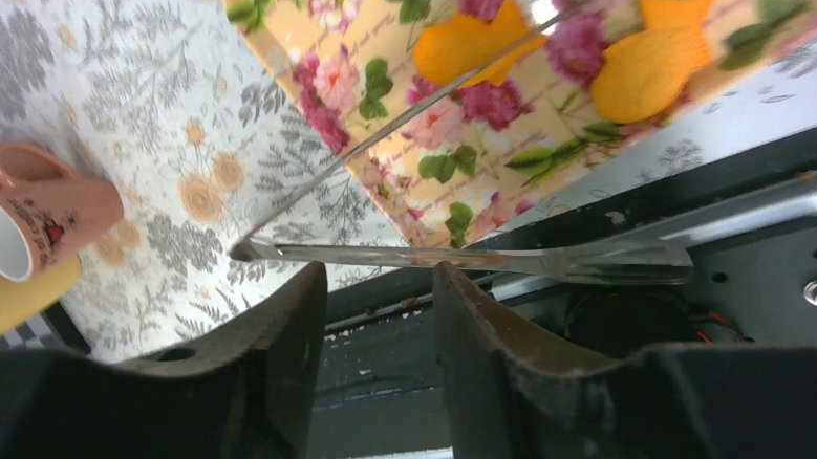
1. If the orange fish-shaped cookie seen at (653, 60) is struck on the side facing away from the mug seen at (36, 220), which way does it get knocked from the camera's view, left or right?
left
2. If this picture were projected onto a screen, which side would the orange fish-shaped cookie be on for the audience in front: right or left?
right
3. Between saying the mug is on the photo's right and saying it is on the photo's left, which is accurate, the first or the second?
the second
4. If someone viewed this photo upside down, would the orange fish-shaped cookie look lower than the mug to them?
yes
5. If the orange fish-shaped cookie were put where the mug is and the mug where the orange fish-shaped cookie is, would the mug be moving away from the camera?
no
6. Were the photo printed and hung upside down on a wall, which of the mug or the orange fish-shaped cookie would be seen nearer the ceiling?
the mug
